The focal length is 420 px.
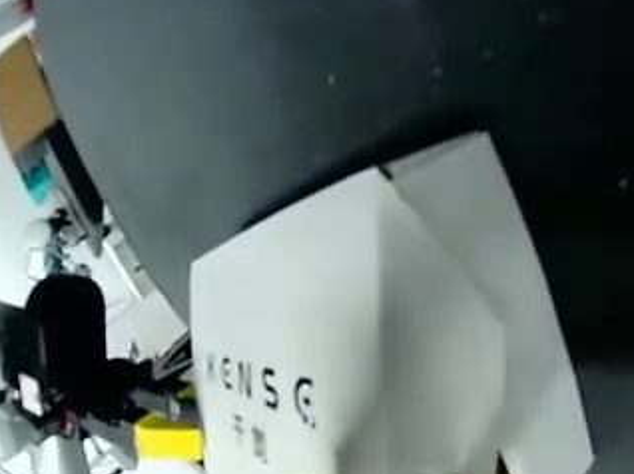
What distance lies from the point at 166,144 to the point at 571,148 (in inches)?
11.12

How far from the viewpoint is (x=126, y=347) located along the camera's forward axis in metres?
2.893

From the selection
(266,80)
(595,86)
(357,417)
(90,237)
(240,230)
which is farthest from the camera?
(90,237)

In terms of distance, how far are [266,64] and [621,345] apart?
0.168 meters

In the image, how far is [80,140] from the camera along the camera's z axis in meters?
0.616

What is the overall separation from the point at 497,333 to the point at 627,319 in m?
0.042

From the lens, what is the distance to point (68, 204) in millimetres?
1480

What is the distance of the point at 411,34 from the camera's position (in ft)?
0.359

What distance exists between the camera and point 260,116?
190mm

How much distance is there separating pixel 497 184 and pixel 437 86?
0.033 m

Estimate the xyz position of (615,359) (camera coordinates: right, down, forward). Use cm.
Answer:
(9.5, 3.5, 10.4)

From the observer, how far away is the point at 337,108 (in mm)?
149

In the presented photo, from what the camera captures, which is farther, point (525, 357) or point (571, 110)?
point (525, 357)

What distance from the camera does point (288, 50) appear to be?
5.96 inches

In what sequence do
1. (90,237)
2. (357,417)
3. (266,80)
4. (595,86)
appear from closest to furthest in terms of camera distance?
(595,86) → (357,417) → (266,80) → (90,237)

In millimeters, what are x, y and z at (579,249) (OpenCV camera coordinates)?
(73, 1, 101)

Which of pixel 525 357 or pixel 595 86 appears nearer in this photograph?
pixel 595 86

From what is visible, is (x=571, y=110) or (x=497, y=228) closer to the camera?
(x=571, y=110)

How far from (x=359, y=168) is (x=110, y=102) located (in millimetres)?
328

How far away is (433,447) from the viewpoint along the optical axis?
0.306 ft

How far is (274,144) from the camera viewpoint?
0.634 feet

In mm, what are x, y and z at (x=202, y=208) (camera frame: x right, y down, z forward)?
(-88, -24, 313)

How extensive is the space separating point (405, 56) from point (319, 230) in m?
0.058
